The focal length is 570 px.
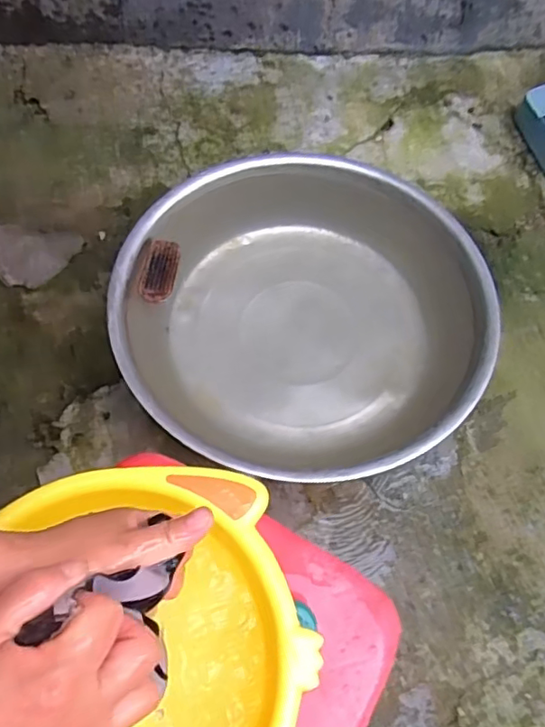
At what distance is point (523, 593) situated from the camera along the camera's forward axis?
94.3 centimetres

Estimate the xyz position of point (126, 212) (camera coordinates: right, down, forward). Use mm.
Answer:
(-320, -332, 1263)

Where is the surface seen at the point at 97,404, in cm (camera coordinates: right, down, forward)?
(-32.4, 7.6, 106.6)

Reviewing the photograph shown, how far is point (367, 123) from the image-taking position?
1375 millimetres

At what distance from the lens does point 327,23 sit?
1.34m

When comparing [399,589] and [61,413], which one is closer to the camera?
[399,589]

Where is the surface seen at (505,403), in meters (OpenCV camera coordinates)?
(0.443, 0.076, 1.091)

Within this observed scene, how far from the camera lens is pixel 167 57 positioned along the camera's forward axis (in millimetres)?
1358

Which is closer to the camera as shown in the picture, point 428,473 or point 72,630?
point 72,630

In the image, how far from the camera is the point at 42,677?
9.79 inches

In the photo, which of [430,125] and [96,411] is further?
[430,125]

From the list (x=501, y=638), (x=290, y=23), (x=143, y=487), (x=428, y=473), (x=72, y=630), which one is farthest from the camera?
(x=290, y=23)

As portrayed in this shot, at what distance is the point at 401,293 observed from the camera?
1141 mm

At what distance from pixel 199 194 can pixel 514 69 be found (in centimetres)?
90.1

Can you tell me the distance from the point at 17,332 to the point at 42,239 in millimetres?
232

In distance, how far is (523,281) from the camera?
1213 millimetres

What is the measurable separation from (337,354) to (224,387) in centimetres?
22.2

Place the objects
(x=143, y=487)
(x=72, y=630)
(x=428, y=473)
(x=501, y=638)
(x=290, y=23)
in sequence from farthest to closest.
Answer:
(x=290, y=23) > (x=428, y=473) > (x=501, y=638) > (x=143, y=487) > (x=72, y=630)

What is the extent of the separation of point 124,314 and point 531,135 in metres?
1.03

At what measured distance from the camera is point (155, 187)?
1297 millimetres

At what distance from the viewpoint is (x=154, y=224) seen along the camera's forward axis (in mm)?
1055

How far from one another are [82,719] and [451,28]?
5.102 ft

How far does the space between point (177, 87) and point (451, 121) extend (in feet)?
2.17
